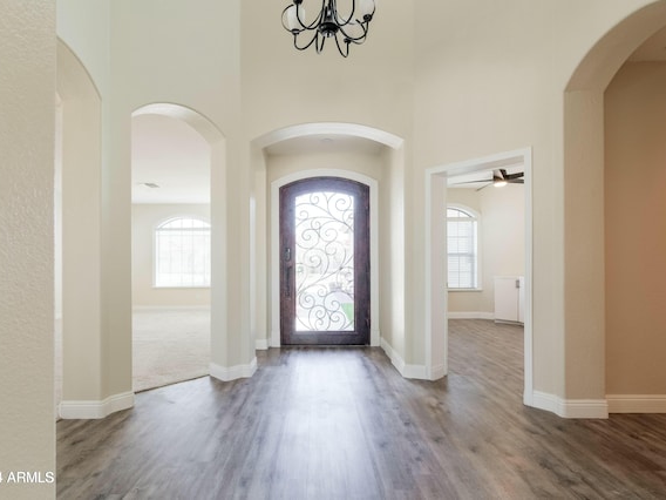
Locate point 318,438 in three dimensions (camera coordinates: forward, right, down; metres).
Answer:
(2.81, -0.10, 1.28)

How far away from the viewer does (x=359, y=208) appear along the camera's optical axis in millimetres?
5995

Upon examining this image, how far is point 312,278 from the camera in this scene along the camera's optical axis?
5966 millimetres

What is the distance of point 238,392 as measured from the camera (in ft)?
12.6

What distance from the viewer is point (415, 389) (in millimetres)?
3904

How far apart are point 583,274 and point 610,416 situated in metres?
1.14

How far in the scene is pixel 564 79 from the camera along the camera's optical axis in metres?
3.09

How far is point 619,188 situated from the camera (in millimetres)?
3258

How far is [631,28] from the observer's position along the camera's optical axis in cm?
257

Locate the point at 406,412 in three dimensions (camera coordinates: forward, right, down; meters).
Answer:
(3.30, 0.59, 1.31)

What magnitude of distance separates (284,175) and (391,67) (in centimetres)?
227

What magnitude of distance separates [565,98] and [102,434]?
4233 mm

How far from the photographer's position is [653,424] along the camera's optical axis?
299 cm

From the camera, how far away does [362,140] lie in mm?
5361

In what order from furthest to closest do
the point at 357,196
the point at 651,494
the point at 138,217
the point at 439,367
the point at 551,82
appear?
1. the point at 138,217
2. the point at 357,196
3. the point at 439,367
4. the point at 551,82
5. the point at 651,494

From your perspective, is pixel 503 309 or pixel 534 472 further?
pixel 503 309

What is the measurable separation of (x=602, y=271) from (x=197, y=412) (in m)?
3.38

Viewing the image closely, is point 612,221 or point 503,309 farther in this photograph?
point 503,309

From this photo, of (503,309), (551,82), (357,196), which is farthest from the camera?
(503,309)

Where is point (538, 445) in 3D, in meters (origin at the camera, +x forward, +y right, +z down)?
(2.67, 1.36, 1.29)

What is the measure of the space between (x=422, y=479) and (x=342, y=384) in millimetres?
1847

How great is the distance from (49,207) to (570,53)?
3.46 m

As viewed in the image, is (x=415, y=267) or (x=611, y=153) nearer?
(x=611, y=153)
